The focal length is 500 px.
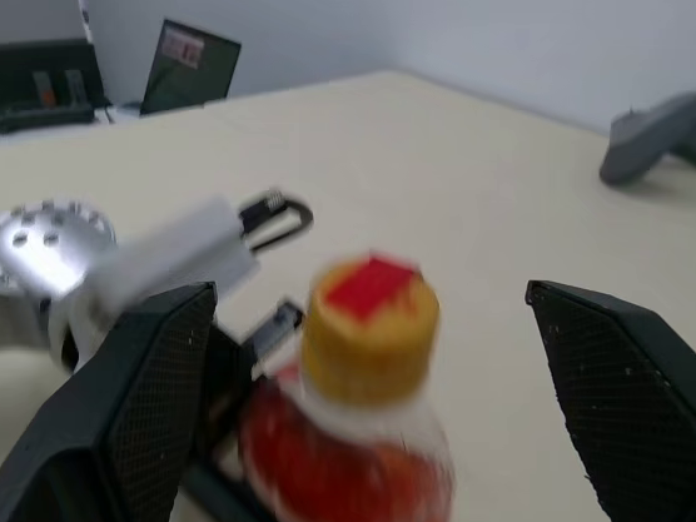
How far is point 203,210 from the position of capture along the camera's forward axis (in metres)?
0.146

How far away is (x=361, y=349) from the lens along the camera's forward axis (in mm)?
102

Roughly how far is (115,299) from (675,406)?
119 millimetres

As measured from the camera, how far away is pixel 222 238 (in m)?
0.146

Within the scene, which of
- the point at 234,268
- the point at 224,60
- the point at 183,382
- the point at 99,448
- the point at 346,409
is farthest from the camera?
the point at 224,60

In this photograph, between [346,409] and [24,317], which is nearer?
[346,409]

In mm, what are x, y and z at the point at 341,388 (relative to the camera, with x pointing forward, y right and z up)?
(109, -2, -28)

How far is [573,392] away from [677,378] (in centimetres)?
2.3

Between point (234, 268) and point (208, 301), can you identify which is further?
point (234, 268)

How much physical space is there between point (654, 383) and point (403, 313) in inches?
1.92

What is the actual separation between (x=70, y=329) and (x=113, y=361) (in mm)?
139

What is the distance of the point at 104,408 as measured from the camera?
0.059 m

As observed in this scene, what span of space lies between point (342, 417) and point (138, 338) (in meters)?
0.059

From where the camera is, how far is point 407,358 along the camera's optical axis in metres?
0.104

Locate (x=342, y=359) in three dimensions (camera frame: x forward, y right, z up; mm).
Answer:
(104, -1, -21)

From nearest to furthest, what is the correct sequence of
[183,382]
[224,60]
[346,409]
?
[183,382]
[346,409]
[224,60]

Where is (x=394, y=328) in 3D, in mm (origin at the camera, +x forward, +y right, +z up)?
(103, 10, -14)

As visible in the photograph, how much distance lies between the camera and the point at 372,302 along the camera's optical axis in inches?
4.25

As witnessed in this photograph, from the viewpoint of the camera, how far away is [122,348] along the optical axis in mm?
69

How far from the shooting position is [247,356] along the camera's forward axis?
7.14 inches

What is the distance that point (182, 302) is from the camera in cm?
8.3

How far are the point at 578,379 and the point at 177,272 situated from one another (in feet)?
0.334

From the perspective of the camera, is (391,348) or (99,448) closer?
(99,448)
